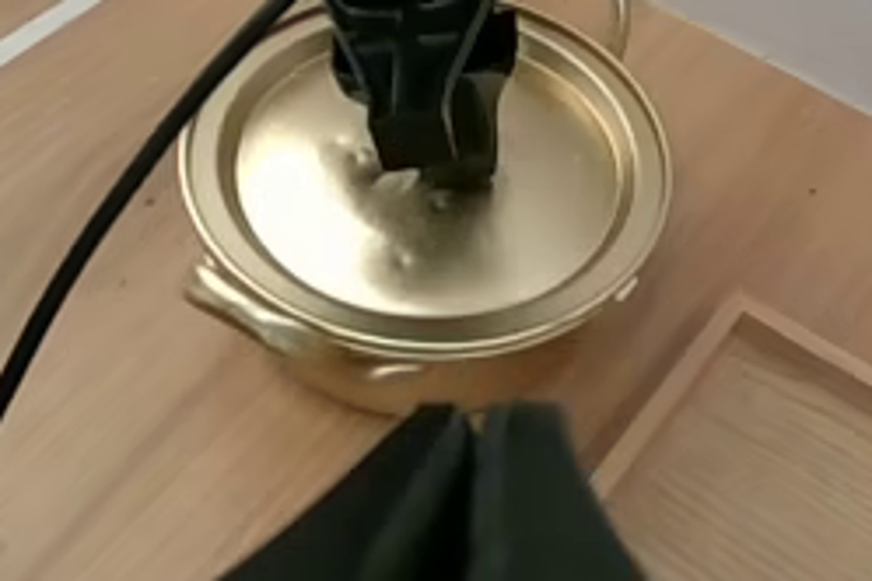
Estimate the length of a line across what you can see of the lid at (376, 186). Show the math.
Real span: about 16.4 cm
Opposite edges: (187, 193), (670, 177)
Span in the image = sqrt((670 - 187)^2 + (193 - 177)^2) = 483 px
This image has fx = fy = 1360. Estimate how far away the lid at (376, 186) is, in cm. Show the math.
Distance = focal length * real span / span in the image = 1360 * 16.4 / 483 = 46.2 cm
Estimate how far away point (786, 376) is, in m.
0.508
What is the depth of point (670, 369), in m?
0.513
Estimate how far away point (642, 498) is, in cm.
46.3
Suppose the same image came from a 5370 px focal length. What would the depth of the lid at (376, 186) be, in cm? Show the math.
Distance = focal length * real span / span in the image = 5370 * 16.4 / 483 = 182.3 cm
